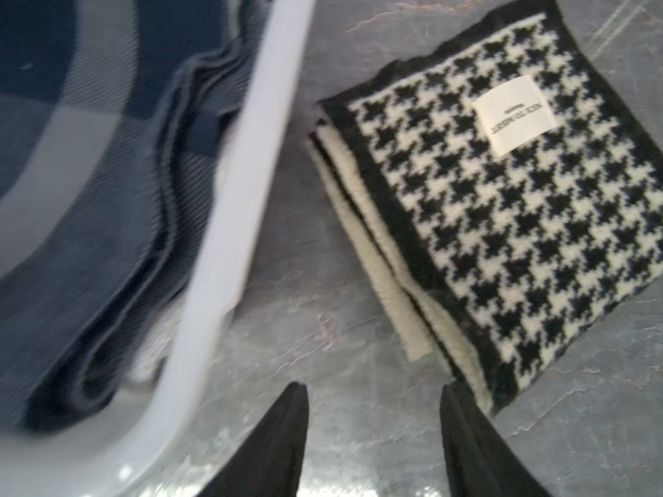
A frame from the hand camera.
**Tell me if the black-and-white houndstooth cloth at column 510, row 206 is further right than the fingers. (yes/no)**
Yes.

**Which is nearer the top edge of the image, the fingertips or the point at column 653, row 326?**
The point at column 653, row 326.

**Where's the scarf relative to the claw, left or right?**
left

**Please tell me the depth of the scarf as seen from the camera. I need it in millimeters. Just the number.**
140

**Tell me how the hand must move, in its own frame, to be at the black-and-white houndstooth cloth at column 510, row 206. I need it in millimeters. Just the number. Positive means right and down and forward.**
[87, -31, 104]

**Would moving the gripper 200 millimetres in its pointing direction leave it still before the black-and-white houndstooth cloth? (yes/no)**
No.

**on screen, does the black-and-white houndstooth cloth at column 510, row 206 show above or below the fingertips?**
Above.

